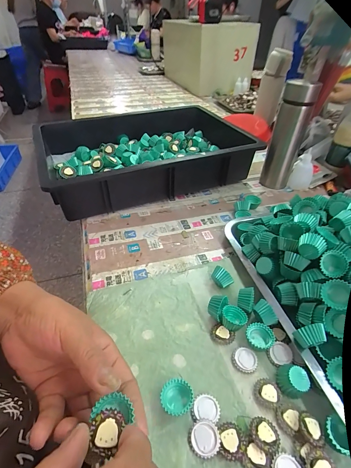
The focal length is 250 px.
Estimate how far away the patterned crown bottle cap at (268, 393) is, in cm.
26.6
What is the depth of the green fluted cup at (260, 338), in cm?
30.5
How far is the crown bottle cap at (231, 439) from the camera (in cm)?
23.3
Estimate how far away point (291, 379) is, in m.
0.259
